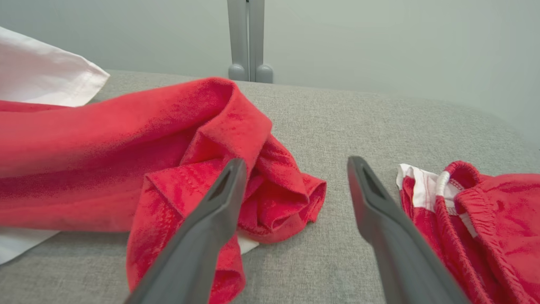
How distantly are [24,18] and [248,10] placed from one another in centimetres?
50.3

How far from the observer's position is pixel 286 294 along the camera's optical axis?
0.155 metres

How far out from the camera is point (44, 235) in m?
0.169

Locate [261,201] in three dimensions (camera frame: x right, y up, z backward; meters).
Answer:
(-0.005, -0.029, -0.153)

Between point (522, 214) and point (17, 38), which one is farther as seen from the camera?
point (17, 38)

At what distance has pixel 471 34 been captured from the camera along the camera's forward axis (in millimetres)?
520

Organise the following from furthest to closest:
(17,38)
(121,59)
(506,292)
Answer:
(121,59)
(17,38)
(506,292)

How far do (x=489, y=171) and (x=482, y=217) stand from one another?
0.124m

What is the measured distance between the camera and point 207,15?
0.543 meters

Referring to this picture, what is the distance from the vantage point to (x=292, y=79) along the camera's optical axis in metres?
0.638

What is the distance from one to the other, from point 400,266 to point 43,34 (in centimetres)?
82.3

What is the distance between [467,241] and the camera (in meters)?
0.161

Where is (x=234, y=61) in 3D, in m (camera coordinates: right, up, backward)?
(-0.083, 0.212, -0.615)

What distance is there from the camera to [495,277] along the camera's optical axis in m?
0.137

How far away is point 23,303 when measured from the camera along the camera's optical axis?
144 millimetres

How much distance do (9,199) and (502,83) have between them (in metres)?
0.859

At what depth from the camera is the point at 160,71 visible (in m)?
0.642

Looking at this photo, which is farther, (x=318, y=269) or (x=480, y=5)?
(x=480, y=5)

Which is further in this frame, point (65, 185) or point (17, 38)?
point (17, 38)

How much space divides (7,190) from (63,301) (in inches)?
2.61

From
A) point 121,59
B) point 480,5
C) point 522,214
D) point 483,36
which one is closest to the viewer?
point 522,214

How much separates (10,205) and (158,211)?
0.083 m

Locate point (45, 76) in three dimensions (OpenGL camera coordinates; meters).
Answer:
(-0.188, 0.063, -0.222)
